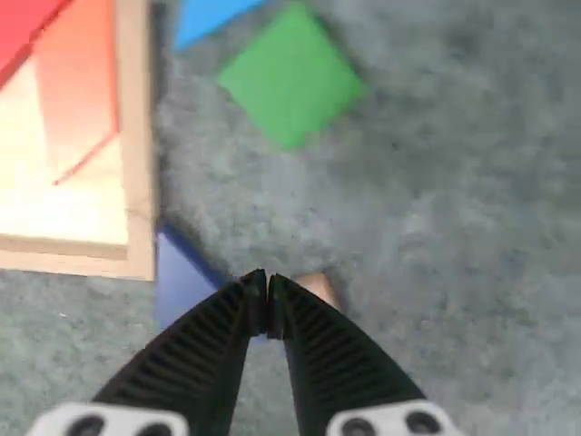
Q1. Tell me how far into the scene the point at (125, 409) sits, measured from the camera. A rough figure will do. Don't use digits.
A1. seven centimetres

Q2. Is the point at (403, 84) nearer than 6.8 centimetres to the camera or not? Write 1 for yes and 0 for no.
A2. 0

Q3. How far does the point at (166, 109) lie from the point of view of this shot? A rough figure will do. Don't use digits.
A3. fourteen centimetres

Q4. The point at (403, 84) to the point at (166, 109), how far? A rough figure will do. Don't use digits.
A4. eight centimetres

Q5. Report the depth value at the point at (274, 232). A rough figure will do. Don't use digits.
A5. sixteen centimetres

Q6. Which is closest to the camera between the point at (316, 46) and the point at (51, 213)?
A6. the point at (316, 46)

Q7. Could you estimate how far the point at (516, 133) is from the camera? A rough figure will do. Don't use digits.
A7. fourteen centimetres

